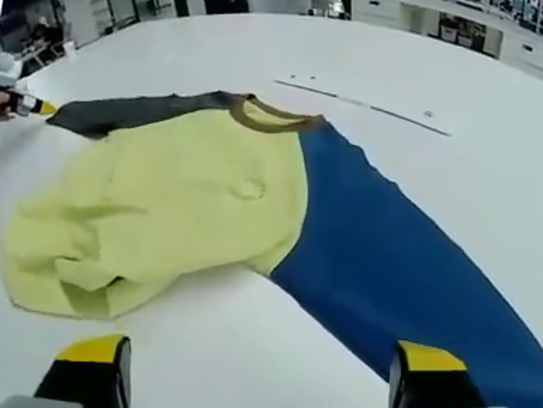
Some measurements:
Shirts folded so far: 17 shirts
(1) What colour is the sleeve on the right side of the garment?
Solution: Dark blue
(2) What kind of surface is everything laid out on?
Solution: A smooth white tabletop
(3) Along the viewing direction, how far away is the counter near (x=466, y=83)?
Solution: About 460 mm.
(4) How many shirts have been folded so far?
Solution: So far, 17 shirts have been folded.
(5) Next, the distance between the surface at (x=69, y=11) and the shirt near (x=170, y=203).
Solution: About 6539 mm.
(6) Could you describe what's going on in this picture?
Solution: A long-sleeved shirt with differently coloured parts is spread out on a white table, with its yellow body rumpled at the lower left. Two black and yellow gripper tips show at the bottom edge, and another yellow-tipped tool is near the end of the dark sleeve on the left. Behind the table is a room with shelves and other furnishings.
